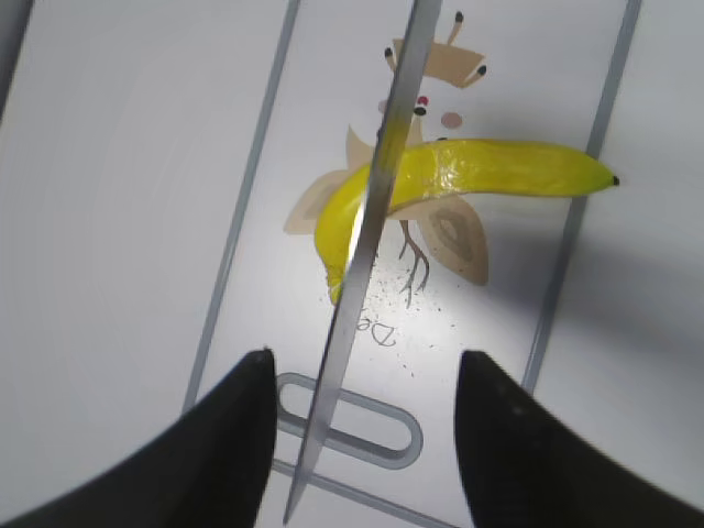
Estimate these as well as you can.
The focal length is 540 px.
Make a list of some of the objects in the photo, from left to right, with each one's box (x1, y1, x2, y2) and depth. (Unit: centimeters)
white cutting board: [201, 0, 625, 526], 33.8 cm
yellow banana: [315, 140, 618, 302], 32.4 cm

